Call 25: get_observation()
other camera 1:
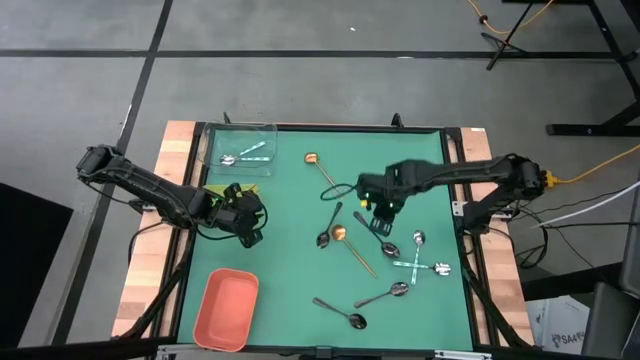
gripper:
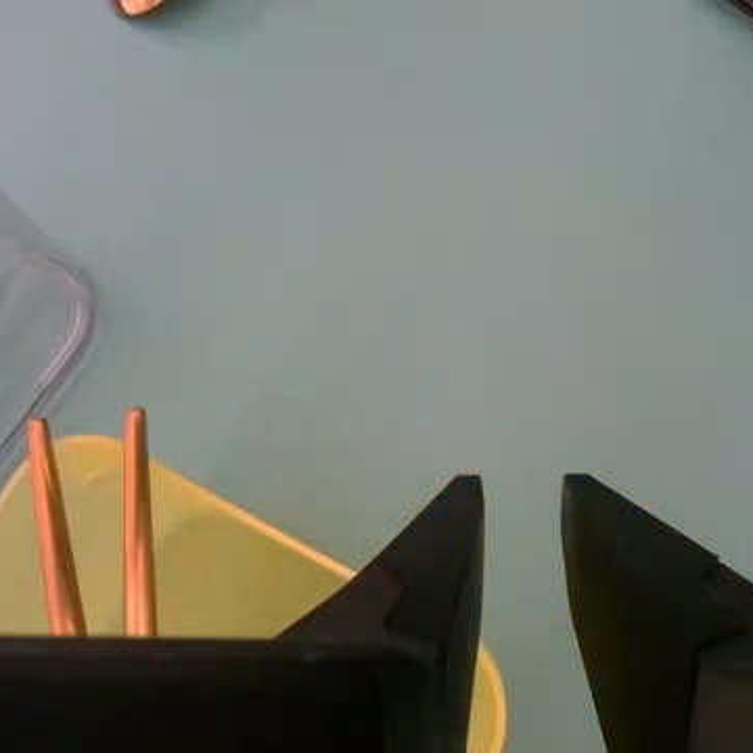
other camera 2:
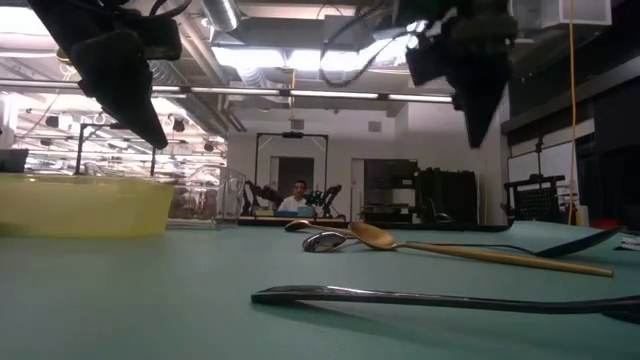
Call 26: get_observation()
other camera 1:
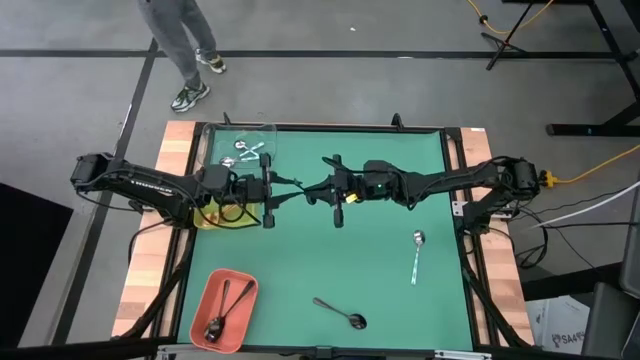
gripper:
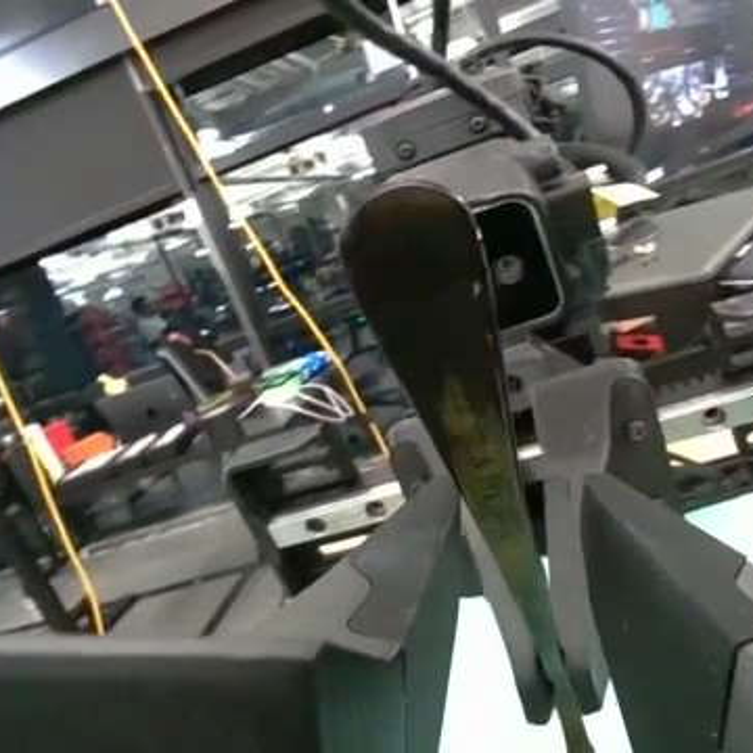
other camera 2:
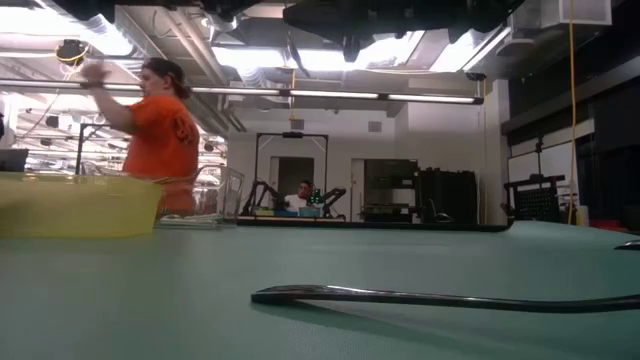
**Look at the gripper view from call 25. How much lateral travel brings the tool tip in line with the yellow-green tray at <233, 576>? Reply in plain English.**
The left/right displacement of the yellow-green tray at <233, 576> relative to the tool tip is 79 mm to the left.

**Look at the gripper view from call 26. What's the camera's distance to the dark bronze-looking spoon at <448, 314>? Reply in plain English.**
The range from the camera to the dark bronze-looking spoon at <448, 314> is 86 mm.

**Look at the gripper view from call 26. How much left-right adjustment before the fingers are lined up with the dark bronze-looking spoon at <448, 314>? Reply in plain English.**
Relative to the jaws, the side-to-side position of the dark bronze-looking spoon at <448, 314> is 11 mm to the left.

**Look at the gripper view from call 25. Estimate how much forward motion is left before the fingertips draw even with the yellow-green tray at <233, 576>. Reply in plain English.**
The fingertips would draw even with the yellow-green tray at <233, 576> after a forward move of 80 mm.

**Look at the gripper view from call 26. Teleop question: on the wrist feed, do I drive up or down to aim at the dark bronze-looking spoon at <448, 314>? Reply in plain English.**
In the wrist camera frame, the gripper points at the dark bronze-looking spoon at <448, 314> by going up.

